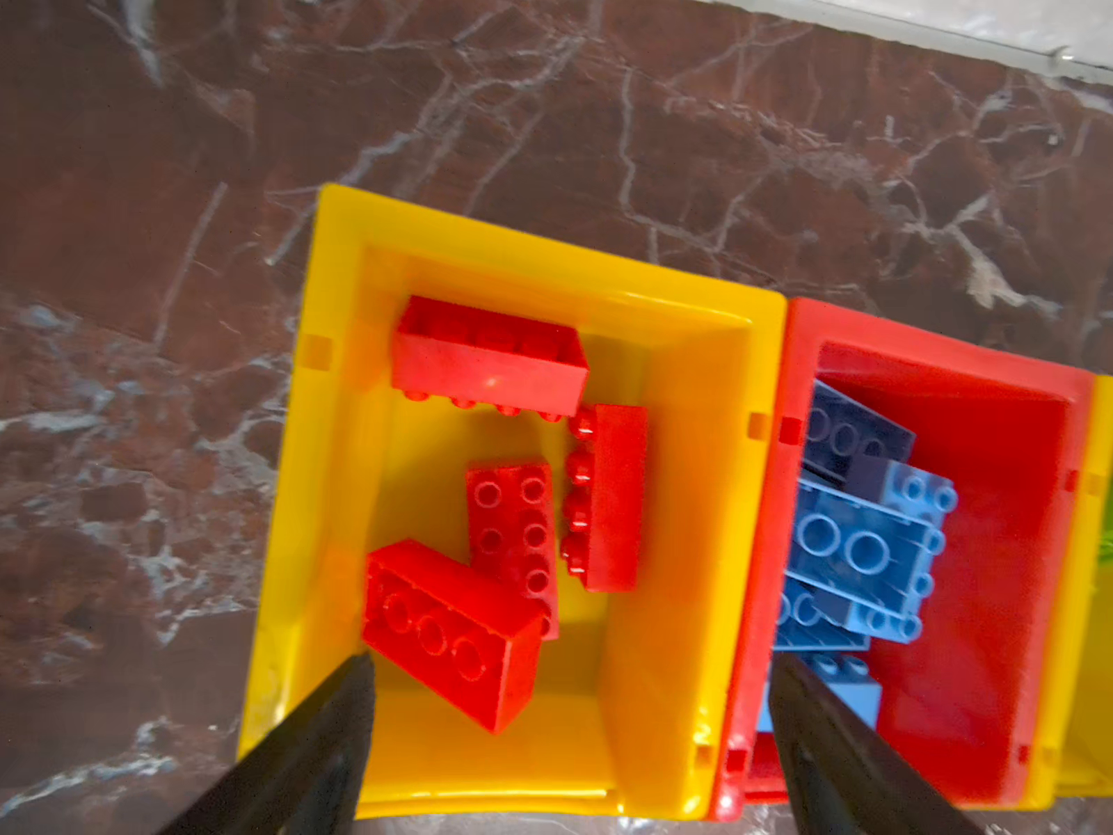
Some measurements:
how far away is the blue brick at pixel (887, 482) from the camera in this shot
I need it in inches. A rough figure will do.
7 in
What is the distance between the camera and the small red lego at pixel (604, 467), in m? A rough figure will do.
0.17 m
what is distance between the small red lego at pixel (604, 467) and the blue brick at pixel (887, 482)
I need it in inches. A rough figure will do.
4 in
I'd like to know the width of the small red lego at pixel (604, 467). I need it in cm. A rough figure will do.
3 cm
